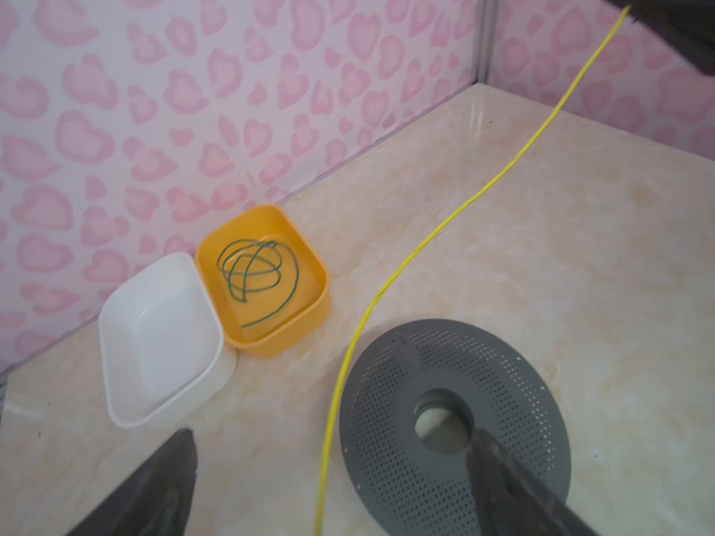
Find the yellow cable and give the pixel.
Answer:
[396, 273]

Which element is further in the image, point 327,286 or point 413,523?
point 327,286

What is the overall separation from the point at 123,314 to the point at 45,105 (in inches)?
11.74

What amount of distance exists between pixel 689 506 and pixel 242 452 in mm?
434

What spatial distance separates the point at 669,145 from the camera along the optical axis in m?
0.61

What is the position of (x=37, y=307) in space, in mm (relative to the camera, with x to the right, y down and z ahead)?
(-564, 65, 510)

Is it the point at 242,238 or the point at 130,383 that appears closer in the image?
the point at 130,383

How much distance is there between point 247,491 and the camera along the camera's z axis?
0.36 metres

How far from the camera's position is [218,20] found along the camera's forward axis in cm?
45.5

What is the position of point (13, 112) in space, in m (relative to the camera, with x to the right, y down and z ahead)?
(-0.451, -0.191, 0.374)

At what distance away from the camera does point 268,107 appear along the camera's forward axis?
1.849 feet

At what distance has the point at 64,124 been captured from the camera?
1.350 feet

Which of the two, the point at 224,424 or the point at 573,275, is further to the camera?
the point at 573,275

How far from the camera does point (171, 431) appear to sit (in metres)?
0.41

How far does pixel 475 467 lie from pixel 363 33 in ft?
2.23

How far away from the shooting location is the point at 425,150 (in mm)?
666

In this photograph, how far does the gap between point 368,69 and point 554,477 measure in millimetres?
655

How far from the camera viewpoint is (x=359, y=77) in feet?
2.08

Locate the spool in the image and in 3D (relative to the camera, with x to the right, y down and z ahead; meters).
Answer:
(501, 374), at (0.137, 0.097, 0.325)
